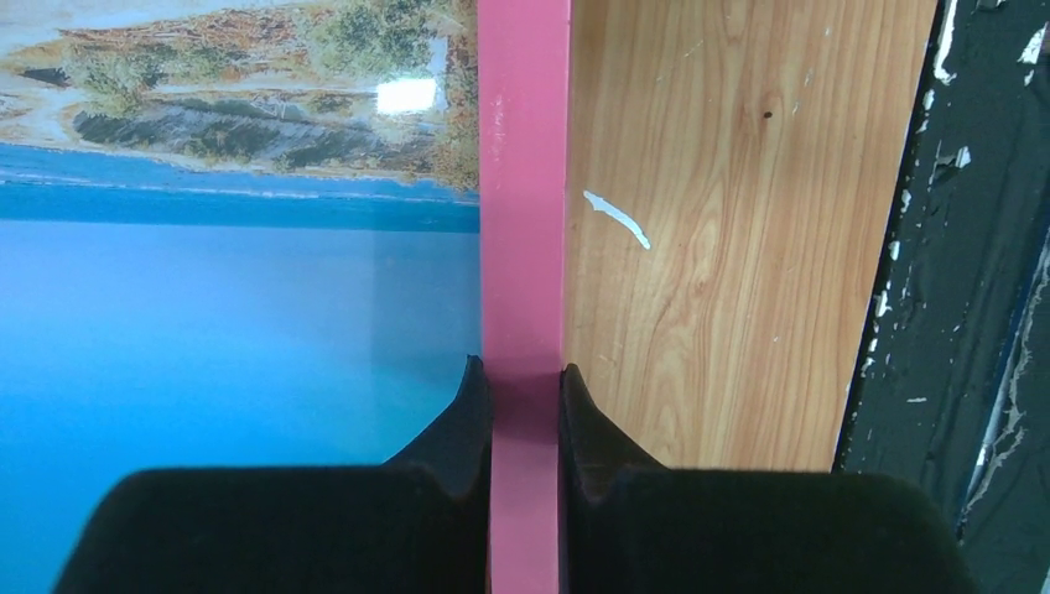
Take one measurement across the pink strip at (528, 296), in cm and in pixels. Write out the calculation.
True span: about 1.8 cm
Edge pixels: (482, 296), (564, 296)
Apparent span = 564 - 482 = 82 px
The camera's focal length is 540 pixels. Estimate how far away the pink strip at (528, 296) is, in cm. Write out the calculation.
Distance = focal length * true span / apparent span = 540 * 1.8 / 82 = 11.9 cm
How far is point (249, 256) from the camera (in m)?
0.152
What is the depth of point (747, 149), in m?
0.202
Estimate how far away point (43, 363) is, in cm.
16.4
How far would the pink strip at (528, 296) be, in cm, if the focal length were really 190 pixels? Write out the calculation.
Distance = focal length * true span / apparent span = 190 * 1.8 / 82 = 4.2 cm
